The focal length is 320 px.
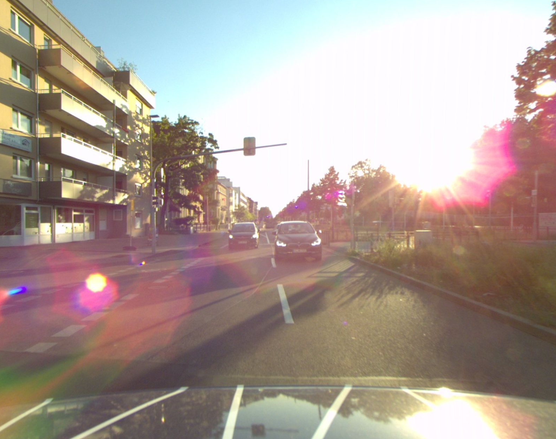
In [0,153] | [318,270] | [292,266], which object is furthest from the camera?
[0,153]

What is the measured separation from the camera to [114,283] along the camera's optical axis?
8426 millimetres

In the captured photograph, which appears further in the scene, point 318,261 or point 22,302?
point 318,261

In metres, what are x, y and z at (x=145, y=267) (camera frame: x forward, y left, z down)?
(11.92, 5.26, 1.88)

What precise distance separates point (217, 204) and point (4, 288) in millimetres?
67197

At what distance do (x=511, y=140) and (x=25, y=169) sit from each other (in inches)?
3026

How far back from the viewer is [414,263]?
1004cm

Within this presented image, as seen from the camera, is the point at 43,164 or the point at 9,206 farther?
the point at 43,164

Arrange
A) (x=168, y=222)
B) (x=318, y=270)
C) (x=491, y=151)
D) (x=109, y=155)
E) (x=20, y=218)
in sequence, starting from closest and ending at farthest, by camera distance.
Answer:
(x=318, y=270) < (x=20, y=218) < (x=109, y=155) < (x=168, y=222) < (x=491, y=151)

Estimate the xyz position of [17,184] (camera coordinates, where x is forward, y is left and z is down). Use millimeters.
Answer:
(16450, 14835, -1988)

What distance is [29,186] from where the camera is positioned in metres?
17.3

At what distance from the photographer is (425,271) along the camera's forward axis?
9.82m

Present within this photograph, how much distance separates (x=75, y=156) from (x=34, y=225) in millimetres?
5143

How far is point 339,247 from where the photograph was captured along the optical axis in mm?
19584

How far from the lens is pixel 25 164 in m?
19.9

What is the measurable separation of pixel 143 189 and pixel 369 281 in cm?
2817

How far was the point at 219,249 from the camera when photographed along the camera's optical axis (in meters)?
19.9

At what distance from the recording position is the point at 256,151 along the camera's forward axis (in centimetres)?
1678

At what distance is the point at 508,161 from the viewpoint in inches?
2502

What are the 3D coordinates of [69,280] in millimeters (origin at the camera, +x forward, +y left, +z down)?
(9121, 6502, 1878)

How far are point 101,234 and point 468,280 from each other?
26687 mm

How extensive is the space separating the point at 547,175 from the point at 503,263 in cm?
6675

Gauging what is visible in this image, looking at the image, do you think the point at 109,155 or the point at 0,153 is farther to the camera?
the point at 109,155
